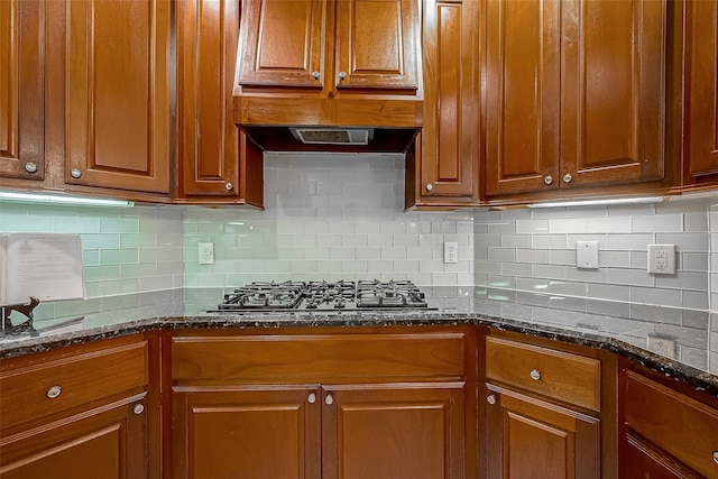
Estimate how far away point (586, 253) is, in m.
1.624
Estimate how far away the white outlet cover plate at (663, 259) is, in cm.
140.9
